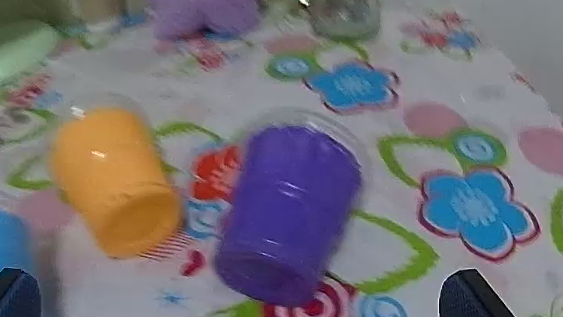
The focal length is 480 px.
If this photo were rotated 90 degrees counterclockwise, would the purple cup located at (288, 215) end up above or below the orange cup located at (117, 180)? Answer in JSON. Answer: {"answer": "above"}
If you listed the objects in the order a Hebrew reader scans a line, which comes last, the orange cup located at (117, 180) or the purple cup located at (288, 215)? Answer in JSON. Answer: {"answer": "the orange cup"}
